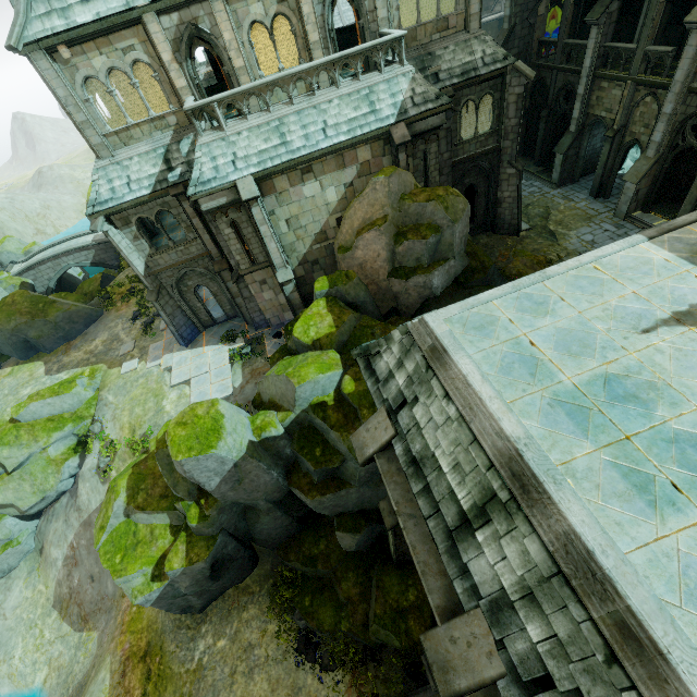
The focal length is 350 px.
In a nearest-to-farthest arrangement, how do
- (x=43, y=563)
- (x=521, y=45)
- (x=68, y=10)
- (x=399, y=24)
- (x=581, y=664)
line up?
1. (x=581, y=664)
2. (x=68, y=10)
3. (x=399, y=24)
4. (x=43, y=563)
5. (x=521, y=45)

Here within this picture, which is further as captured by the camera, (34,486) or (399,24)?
(34,486)

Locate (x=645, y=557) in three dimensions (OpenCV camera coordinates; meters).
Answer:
(3.00, 2.11, 3.52)

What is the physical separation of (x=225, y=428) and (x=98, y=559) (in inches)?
604

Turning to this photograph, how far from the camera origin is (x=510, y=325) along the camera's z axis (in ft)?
19.3

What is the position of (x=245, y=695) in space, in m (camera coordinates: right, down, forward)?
(-3.84, 12.95, 13.01)

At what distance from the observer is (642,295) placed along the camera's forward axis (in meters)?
5.67

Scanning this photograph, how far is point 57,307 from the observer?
25.5m

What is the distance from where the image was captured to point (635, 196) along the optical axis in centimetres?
2061

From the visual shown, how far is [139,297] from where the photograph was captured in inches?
1051

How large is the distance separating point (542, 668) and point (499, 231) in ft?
76.3

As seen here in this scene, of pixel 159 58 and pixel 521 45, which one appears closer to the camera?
pixel 159 58

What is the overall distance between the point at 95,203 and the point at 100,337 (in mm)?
12882

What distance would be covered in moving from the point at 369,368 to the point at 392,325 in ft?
27.1

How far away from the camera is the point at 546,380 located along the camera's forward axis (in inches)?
199

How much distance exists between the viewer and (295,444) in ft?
40.6

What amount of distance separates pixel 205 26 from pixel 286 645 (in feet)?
80.7

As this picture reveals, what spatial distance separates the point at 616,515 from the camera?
3.80 meters

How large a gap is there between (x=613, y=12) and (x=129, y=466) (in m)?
33.9

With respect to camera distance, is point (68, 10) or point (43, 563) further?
point (43, 563)

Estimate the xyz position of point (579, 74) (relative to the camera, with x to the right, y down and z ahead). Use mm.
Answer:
(14599, -17278, 21984)

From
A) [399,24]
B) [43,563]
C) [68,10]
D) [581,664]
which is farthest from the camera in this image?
[43,563]

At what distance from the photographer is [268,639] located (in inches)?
548
